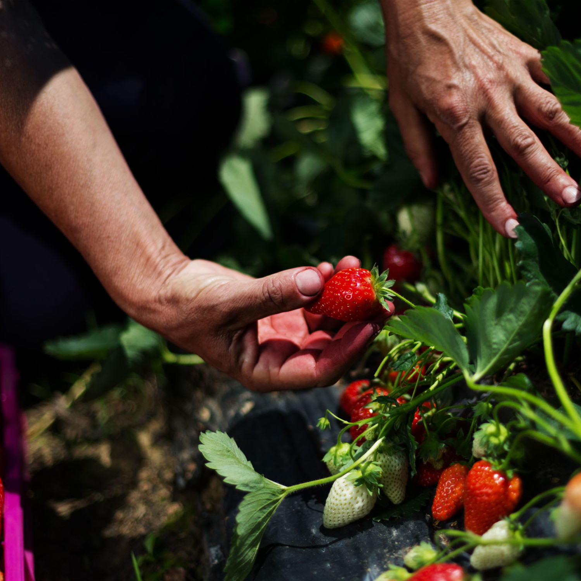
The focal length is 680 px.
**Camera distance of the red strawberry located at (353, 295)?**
17.8 inches

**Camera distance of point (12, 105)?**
20.1 inches

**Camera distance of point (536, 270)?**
17.1 inches

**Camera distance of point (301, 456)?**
22.0 inches

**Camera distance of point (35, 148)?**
20.5 inches

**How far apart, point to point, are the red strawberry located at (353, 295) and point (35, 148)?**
10.9 inches

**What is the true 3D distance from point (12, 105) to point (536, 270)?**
15.8 inches

